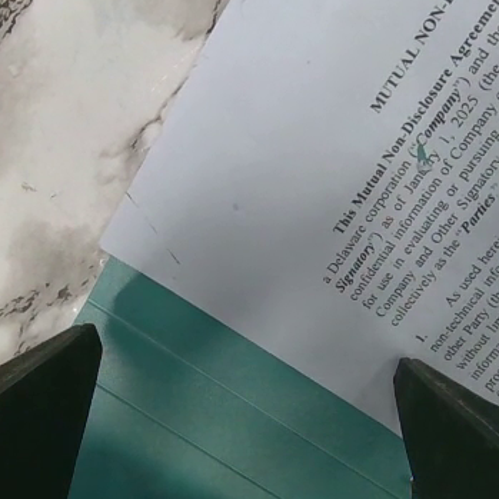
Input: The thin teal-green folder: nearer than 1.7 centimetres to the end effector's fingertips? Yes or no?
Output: no
